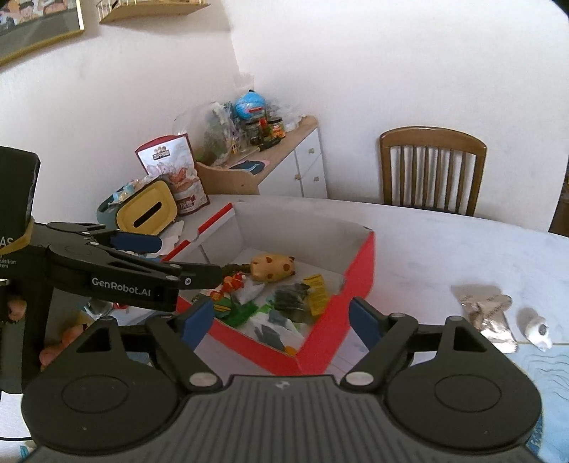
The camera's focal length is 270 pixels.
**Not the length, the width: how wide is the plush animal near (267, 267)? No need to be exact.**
5 centimeters

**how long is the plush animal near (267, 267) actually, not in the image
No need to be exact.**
7 centimeters

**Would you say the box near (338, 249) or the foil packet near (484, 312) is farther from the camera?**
The box

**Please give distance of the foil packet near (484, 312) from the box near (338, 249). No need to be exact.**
24 centimeters

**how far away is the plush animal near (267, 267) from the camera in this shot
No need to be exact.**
43 centimeters

